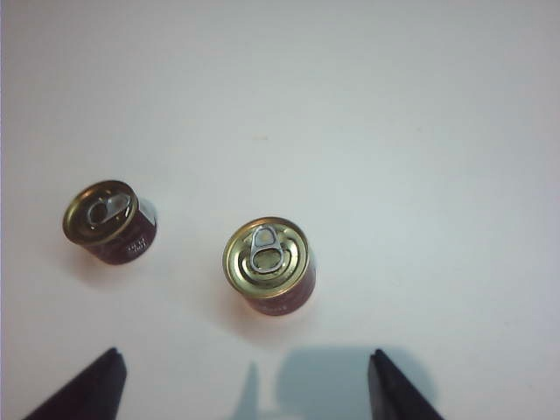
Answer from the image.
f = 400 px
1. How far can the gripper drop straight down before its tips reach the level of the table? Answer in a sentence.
The tool tip's height over the table is 155 mm.
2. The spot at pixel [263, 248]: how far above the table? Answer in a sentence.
Measured up from the table, the spot at pixel [263, 248] is at 36 mm.
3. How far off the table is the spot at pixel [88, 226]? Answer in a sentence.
The spot at pixel [88, 226] is 37 mm above the table.
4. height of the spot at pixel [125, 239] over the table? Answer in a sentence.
Measured up from the table, the spot at pixel [125, 239] is at 26 mm.
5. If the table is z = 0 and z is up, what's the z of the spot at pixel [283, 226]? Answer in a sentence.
The spot at pixel [283, 226] is 36 mm above the table.
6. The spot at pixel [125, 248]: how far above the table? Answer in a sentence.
The spot at pixel [125, 248] is 18 mm above the table.
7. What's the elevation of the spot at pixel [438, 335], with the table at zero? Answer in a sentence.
Measured up from the table, the spot at pixel [438, 335] is at 0 mm.
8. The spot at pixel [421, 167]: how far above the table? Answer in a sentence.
Relative to the table, the height of the spot at pixel [421, 167] is 0 mm.
